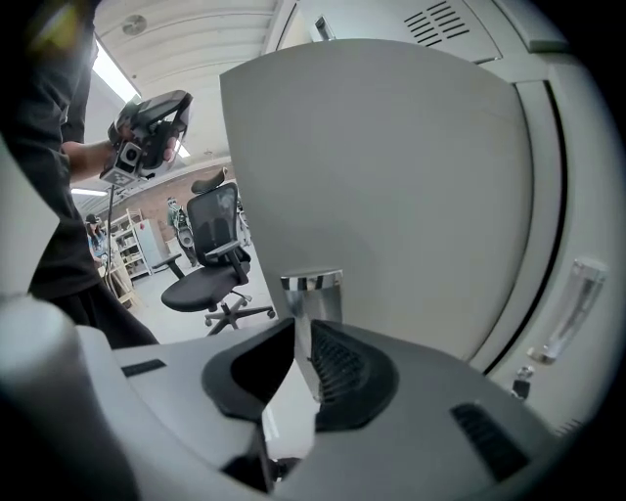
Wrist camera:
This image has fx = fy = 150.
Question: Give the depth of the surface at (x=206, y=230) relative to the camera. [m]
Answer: 1.009 m

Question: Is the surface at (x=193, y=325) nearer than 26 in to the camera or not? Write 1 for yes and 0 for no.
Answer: 0

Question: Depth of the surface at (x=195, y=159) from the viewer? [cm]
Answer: 317.1 cm

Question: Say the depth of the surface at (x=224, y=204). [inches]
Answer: 38.5 in

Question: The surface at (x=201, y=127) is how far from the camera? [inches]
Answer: 85.6 in

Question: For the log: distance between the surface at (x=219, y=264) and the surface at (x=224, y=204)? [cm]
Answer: 46.3 cm

